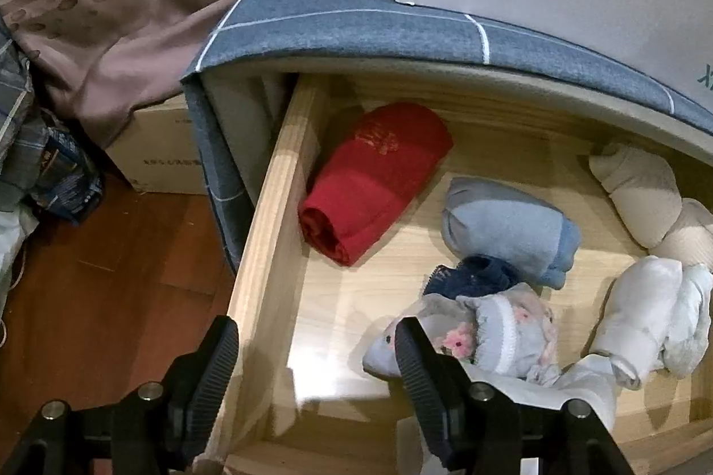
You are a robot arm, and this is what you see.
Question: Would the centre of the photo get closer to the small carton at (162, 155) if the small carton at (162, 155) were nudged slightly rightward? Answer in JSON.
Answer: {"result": "yes"}

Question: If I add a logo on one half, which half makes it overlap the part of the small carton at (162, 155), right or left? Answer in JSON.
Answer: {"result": "left"}

